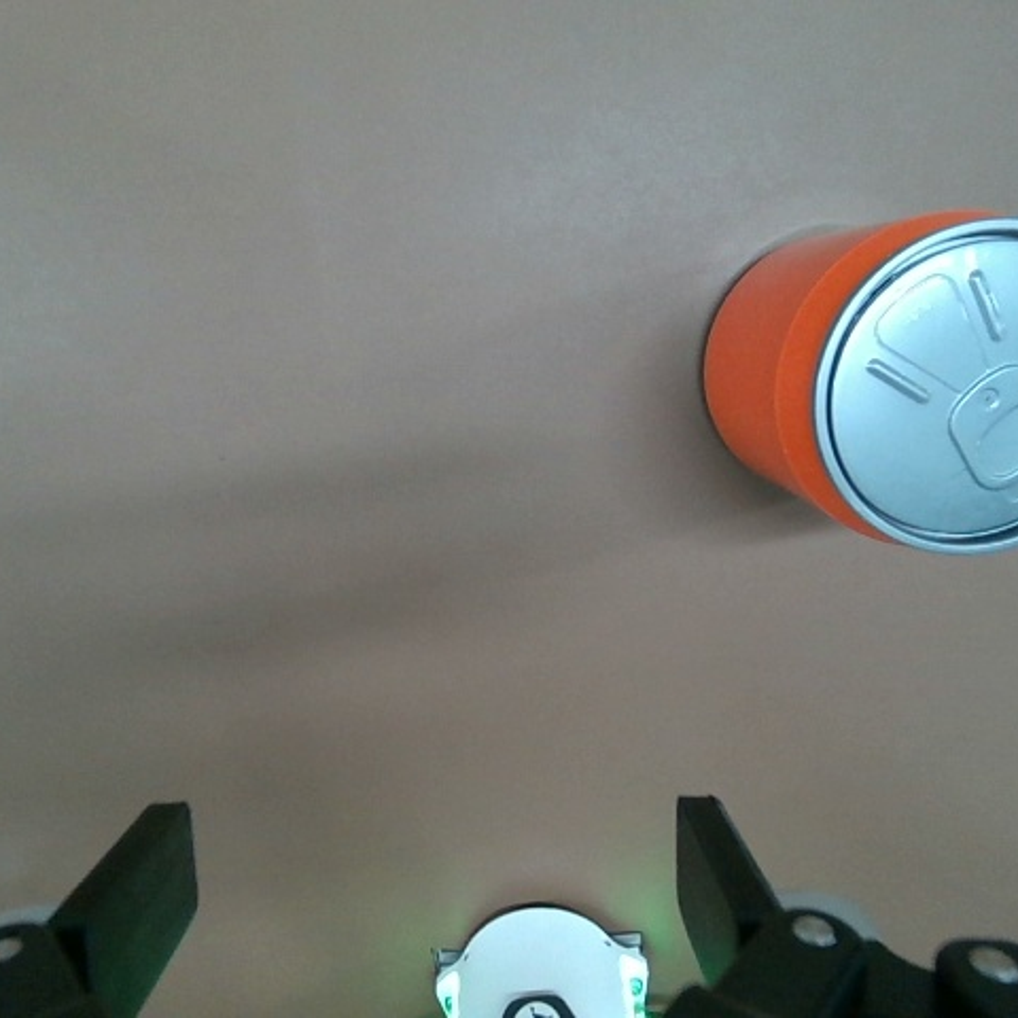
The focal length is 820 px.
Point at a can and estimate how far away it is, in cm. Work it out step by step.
Position in the image: (940, 372)
Edges: (928, 215), (928, 548)
Size in pixels = 548 - 215 = 333 px
True size ≈ 16.5 cm
Depth = focal length · true size / size in pixels = 820 · 16.5 / 333 = 40.6 cm
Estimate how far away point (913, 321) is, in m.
0.391
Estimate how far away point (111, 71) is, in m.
0.551
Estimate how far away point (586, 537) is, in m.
0.625
